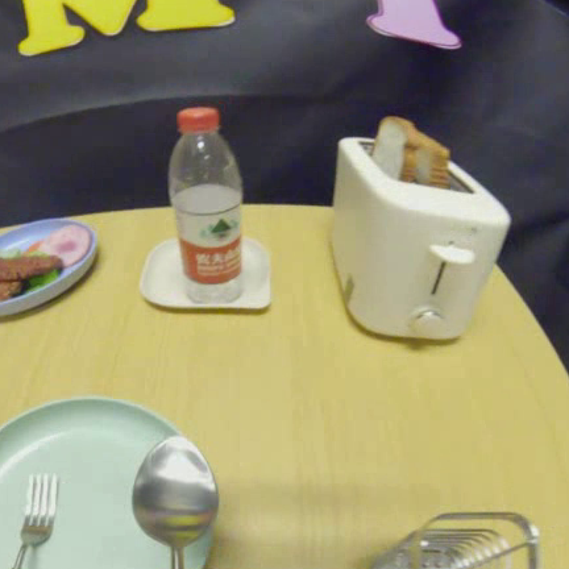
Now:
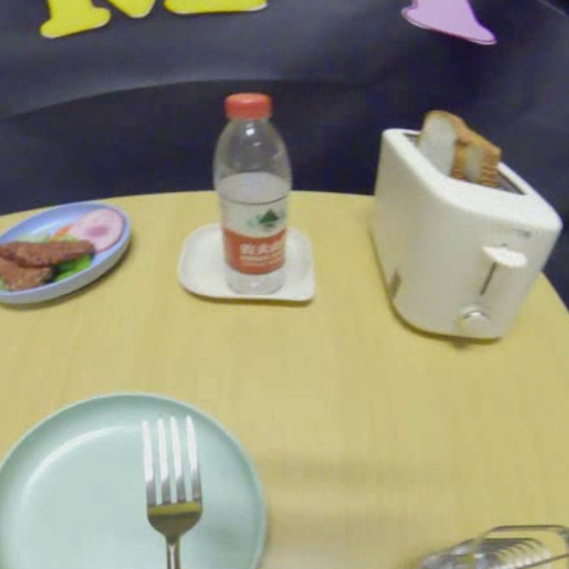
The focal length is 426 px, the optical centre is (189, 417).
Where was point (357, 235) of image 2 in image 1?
[315, 244]
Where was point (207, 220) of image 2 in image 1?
[169, 234]
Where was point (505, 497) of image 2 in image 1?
[466, 493]
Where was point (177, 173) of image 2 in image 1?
[144, 190]
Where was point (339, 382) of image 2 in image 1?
[293, 386]
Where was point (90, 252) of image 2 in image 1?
[58, 266]
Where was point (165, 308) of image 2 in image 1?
[127, 319]
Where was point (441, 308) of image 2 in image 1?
[395, 310]
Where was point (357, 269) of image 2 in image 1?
[314, 277]
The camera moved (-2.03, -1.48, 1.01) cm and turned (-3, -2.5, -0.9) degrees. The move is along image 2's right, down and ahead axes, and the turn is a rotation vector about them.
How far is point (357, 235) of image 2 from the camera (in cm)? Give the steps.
In image 1: (315, 244)
Lens distortion: too large to triangulate
Depth: about 46.4 cm
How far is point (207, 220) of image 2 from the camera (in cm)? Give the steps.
In image 1: (169, 234)
Lens distortion: too large to triangulate
Depth: about 50.7 cm
